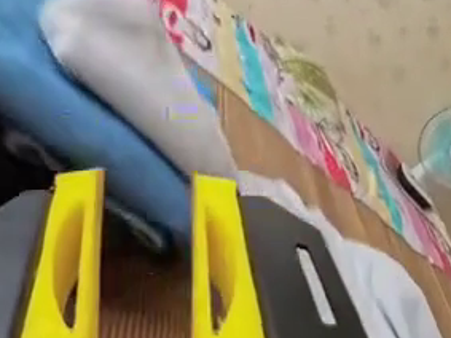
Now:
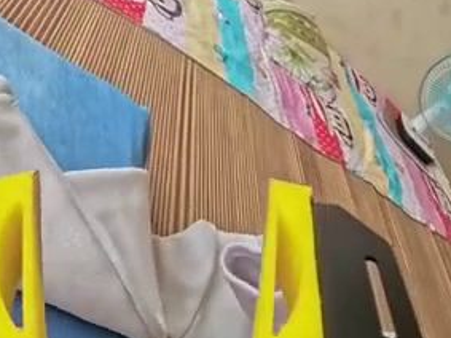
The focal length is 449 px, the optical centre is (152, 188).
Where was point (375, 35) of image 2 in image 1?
[379, 90]
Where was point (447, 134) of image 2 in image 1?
[444, 180]
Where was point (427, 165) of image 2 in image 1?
[426, 209]
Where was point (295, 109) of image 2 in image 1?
[308, 142]
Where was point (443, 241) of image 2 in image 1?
[441, 274]
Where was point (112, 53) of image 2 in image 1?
hidden
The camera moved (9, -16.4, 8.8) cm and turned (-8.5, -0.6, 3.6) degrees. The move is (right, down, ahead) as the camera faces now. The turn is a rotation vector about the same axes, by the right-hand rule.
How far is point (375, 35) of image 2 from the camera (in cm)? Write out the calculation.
In image 1: (379, 90)
Lens distortion: too large to triangulate
Estimated depth ≈ 197.0 cm
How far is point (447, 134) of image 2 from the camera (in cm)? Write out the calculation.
In image 1: (444, 180)
Lens distortion: too large to triangulate
Estimated depth ≈ 189.6 cm
